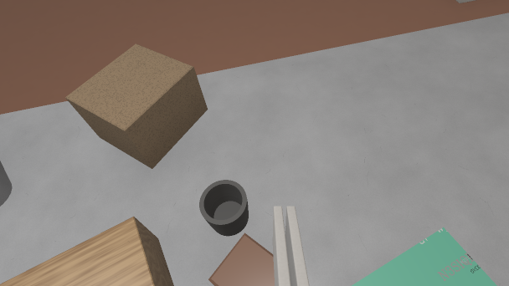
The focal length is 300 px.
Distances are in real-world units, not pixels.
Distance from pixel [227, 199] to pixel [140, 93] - 4.1 inches
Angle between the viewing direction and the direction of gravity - 35 degrees
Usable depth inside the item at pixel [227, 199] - 1.0 inches
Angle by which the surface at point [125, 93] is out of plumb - 90 degrees
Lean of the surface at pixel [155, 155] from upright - 0 degrees
